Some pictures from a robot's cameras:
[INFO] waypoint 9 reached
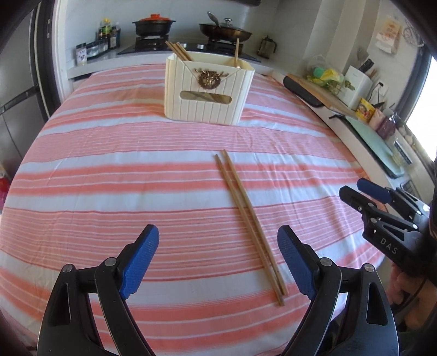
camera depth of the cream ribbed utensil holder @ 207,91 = 27.0 cm
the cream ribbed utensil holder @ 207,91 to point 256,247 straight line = 26.1 cm
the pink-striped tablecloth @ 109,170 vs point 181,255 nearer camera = point 181,255
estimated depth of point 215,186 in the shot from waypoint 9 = 23.1 cm
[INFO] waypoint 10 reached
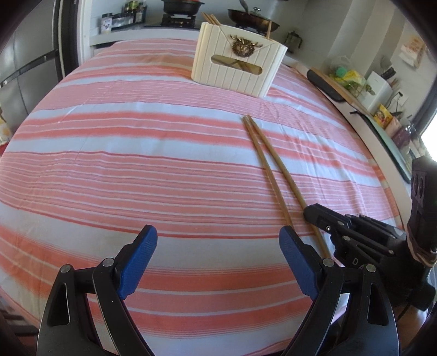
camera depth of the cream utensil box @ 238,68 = 25.8 cm
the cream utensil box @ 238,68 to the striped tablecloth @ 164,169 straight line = 23.5 cm
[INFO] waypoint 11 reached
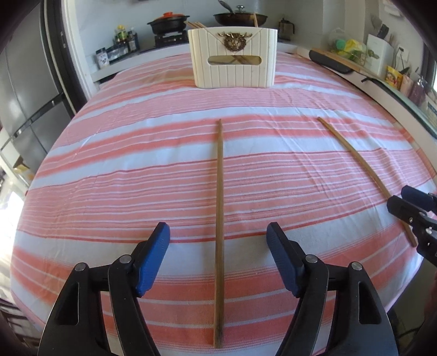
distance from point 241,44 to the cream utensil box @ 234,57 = 3.1 cm
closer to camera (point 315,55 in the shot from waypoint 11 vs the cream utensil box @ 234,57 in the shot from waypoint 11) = the cream utensil box @ 234,57 in the shot from waypoint 11
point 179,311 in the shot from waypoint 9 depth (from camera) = 12.6 cm
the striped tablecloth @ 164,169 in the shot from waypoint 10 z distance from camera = 16.2 cm
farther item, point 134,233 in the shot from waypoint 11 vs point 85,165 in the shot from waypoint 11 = point 85,165 in the shot from waypoint 11
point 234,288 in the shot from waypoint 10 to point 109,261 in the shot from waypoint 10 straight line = 9.4 cm
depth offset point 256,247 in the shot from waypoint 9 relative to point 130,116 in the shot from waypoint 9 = -11.2 cm
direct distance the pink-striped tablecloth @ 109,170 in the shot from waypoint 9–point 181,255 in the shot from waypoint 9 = 16.2 cm
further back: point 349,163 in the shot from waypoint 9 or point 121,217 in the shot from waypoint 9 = point 349,163 in the shot from waypoint 9
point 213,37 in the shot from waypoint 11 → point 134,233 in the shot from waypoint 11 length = 30.5 cm
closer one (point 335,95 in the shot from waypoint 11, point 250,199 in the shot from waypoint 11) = point 250,199 in the shot from waypoint 11
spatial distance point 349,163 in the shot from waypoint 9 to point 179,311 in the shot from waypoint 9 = 50.2 cm
